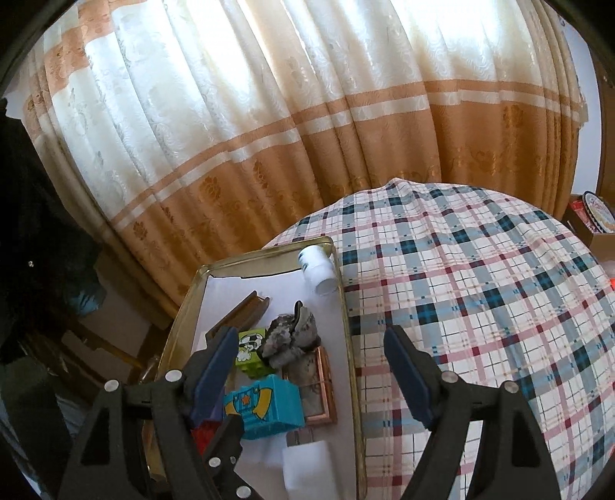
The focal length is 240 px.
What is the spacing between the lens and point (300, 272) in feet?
1.032

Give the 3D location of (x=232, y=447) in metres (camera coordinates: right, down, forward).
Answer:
(-0.044, 0.104, 0.099)

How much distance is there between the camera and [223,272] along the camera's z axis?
32.8cm

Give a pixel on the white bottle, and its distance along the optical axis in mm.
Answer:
(317, 267), 275 mm

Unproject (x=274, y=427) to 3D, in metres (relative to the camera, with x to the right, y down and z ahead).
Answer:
(-0.026, 0.120, 0.144)

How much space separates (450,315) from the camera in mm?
207

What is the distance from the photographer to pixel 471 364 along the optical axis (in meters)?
0.162

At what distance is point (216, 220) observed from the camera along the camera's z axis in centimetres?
68.2

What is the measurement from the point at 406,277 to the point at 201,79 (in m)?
0.597

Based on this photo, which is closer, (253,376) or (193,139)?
(253,376)

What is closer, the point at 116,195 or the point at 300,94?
the point at 300,94

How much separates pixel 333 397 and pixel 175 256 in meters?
0.895

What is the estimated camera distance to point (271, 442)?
160 mm

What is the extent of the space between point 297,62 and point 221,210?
479 mm

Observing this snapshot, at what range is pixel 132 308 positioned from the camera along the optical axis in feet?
3.521

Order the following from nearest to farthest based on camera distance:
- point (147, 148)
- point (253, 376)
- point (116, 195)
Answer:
point (253, 376) → point (147, 148) → point (116, 195)

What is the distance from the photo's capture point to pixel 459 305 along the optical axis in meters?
0.210

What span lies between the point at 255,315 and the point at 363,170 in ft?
1.467

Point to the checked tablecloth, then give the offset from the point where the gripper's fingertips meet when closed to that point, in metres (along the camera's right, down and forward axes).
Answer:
(481, 308), offset (0.177, 0.008, 0.067)
